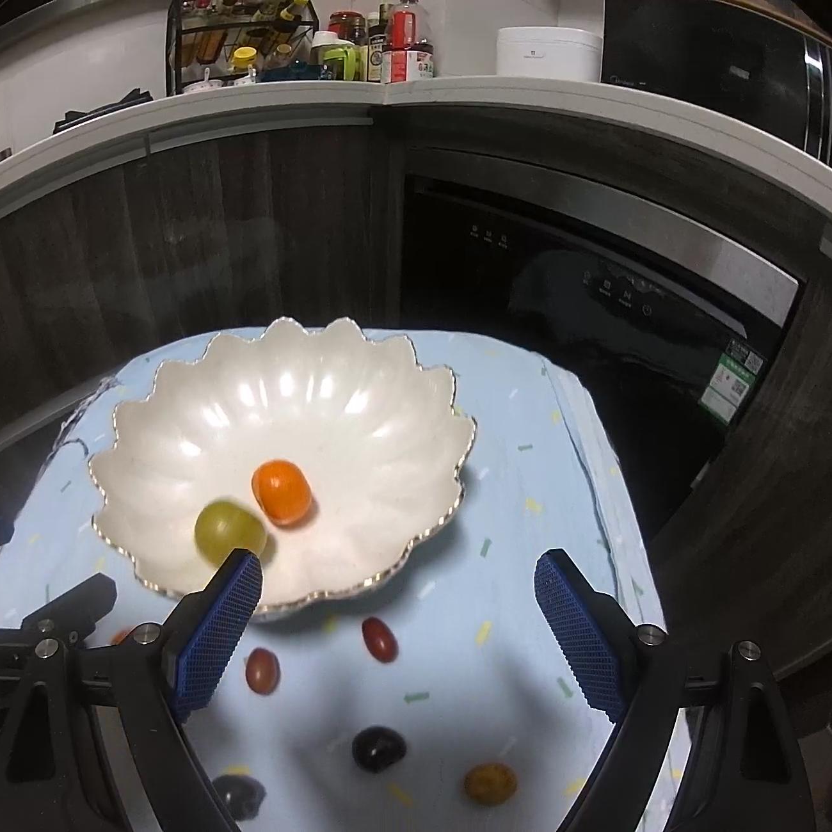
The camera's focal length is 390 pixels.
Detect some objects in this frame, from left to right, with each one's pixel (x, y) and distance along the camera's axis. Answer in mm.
green round fruit: [221, 527]; 219 mm
white scalloped bowl: [381, 444]; 330 mm
black built-in oven: [672, 328]; 328 mm

